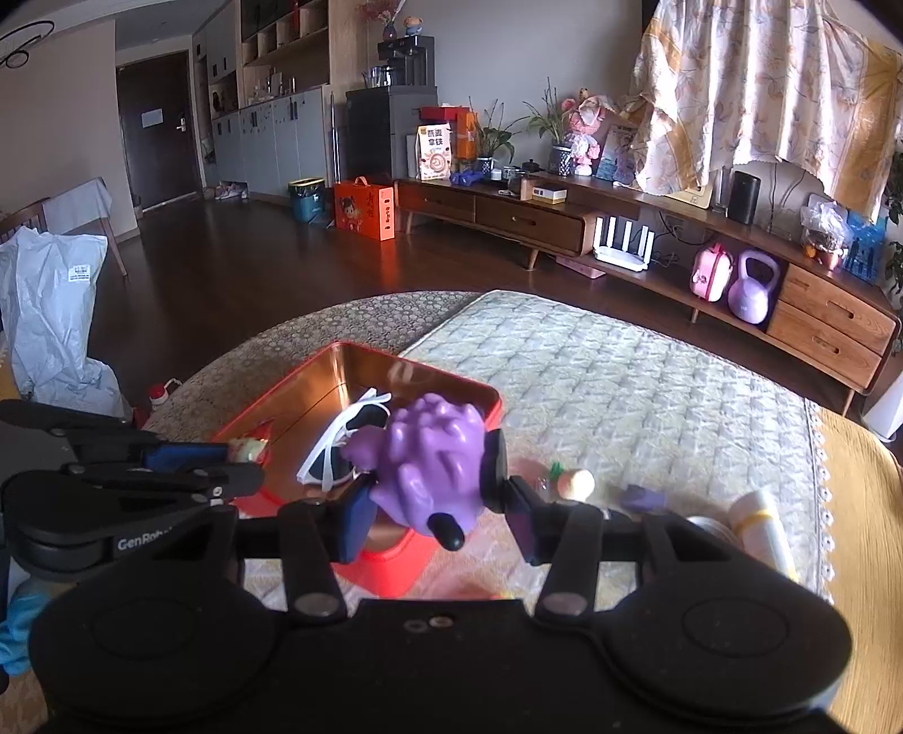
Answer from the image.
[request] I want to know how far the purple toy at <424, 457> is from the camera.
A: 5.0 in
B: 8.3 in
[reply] A
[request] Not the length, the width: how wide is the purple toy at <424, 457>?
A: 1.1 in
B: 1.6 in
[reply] B
